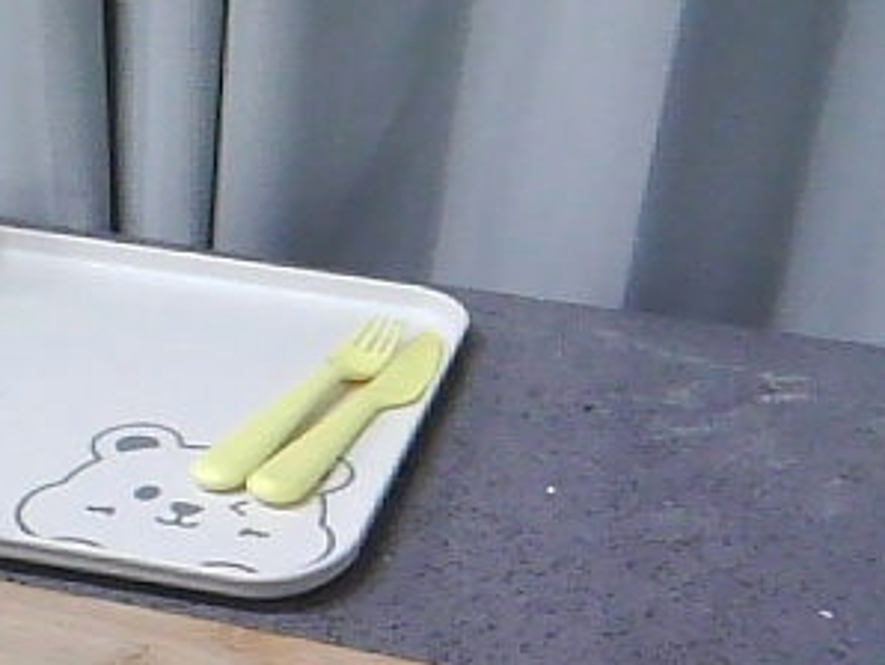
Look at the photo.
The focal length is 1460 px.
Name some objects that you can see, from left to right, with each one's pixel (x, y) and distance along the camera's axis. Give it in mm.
- yellow fork: [227, 464]; 551 mm
- yellow knife: [295, 470]; 551 mm

